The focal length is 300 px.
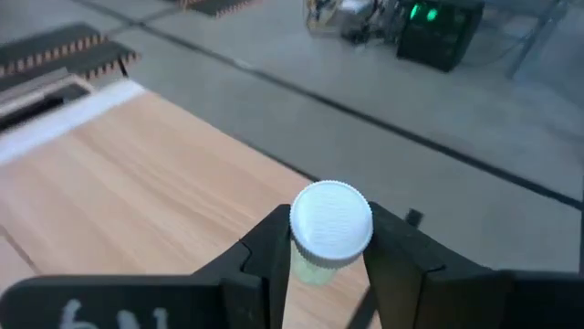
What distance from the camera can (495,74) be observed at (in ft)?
7.915

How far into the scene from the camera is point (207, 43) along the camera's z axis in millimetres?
2669

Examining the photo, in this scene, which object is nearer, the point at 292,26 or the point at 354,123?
the point at 354,123

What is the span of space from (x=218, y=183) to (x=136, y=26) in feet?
10.741

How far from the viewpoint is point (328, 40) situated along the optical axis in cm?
276.5

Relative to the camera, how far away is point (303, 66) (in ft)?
7.973

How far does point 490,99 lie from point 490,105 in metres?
0.088

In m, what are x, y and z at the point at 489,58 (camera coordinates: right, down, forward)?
(1.672, -0.934, 2.539)

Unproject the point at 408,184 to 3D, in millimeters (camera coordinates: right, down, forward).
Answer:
(599, 94, 1587)

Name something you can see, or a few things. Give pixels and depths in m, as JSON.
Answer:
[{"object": "small medicine bottle", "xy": [330, 227], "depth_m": 0.088}]

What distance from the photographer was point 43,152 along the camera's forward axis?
11.80 inches

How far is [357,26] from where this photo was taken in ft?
9.304

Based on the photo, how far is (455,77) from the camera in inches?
92.84

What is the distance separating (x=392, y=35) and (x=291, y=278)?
288.6cm

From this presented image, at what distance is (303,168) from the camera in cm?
164.8

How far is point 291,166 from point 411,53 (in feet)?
5.154

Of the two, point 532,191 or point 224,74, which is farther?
point 224,74
